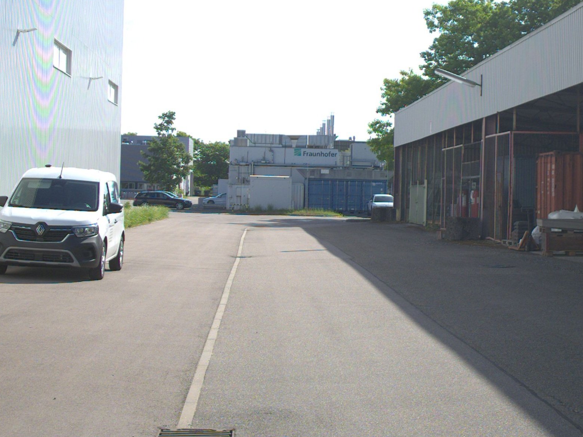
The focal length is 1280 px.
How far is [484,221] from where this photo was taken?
131 feet

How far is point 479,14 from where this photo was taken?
7258cm

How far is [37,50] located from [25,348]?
28.6 meters

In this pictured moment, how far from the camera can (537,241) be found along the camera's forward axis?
1284 inches

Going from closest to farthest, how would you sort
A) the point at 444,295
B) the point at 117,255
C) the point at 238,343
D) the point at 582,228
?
the point at 238,343 < the point at 444,295 < the point at 117,255 < the point at 582,228

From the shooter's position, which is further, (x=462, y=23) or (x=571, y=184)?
(x=462, y=23)

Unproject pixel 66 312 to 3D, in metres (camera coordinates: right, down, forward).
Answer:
(-2.72, 1.12, 15.35)

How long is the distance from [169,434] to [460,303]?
9452 millimetres

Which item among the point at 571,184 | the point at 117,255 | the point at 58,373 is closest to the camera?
the point at 58,373

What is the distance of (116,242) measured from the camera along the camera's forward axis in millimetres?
21015

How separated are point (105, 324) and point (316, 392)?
5.02 m

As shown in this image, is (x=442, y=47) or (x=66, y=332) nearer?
(x=66, y=332)

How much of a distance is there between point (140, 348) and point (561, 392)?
440 centimetres

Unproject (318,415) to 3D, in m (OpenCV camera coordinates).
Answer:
(0.19, 1.38, 8.97)

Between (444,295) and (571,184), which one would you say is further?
(571,184)

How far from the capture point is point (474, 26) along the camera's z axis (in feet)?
241

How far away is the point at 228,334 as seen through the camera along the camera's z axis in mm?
14033

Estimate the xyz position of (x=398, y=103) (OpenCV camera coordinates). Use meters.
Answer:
(6.17, -6.59, 73.83)

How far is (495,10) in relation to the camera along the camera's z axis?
74.9 m

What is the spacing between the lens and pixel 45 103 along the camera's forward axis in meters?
40.8

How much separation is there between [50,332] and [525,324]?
17.7ft

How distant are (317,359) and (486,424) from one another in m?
3.51

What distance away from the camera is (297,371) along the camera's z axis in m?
11.2
